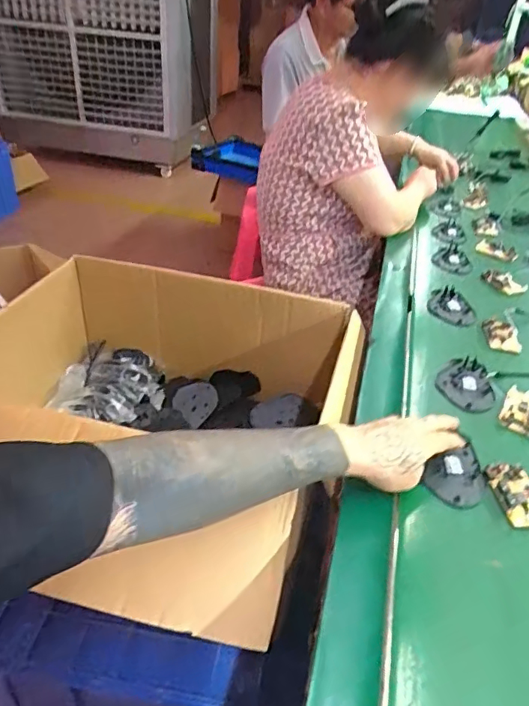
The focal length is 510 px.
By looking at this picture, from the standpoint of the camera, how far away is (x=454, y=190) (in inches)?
58.89

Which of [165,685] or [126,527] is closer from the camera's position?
[126,527]

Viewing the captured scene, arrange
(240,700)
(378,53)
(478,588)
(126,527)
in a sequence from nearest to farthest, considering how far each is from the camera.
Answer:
(126,527)
(478,588)
(240,700)
(378,53)

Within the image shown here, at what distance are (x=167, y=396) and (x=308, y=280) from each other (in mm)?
482

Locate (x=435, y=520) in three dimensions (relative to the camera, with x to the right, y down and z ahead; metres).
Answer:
(0.169, 0.166, 0.509)

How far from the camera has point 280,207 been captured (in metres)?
1.197

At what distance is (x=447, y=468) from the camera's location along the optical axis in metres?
0.568

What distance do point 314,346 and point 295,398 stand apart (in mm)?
124

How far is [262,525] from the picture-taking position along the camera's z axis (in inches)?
20.09

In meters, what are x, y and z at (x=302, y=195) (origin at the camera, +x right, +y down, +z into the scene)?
(0.085, -0.353, 1.152)

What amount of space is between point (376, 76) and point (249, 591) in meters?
1.078

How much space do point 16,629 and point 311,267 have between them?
0.929m

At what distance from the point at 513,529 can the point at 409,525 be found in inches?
4.29

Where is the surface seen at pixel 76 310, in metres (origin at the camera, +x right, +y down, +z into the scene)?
(-0.380, -0.085, 1.038)

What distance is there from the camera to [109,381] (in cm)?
93.6

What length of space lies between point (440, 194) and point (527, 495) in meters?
1.109

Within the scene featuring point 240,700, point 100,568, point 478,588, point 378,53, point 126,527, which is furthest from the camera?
point 378,53

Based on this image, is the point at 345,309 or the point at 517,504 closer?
the point at 517,504

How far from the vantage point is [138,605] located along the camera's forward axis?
49.6cm

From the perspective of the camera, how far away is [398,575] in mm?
469

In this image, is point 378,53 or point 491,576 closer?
point 491,576

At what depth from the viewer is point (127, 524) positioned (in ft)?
1.229

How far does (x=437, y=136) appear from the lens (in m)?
2.338
